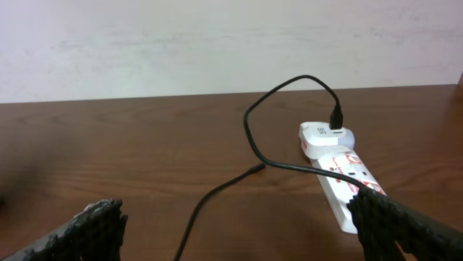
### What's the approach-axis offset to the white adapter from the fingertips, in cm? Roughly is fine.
22

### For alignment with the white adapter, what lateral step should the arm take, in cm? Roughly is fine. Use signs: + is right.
14

